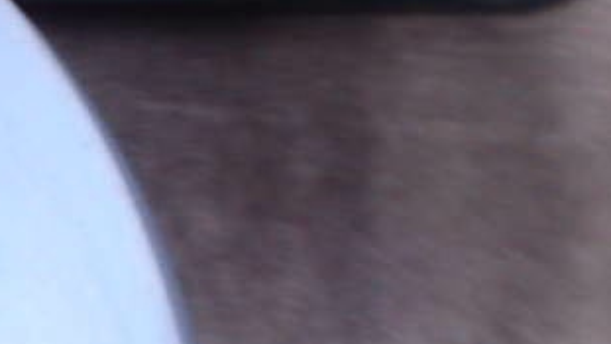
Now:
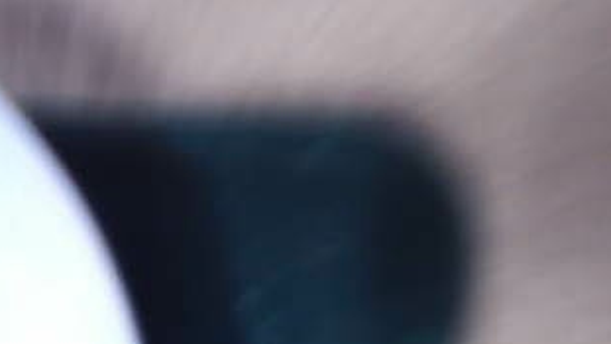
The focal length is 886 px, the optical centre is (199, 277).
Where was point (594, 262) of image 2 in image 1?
out of view
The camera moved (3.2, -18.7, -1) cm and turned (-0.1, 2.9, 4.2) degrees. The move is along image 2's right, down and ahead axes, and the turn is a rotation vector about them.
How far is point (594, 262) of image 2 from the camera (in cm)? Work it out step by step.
In image 1: out of view, so can't triangulate
Depth ≈ 15.4 cm
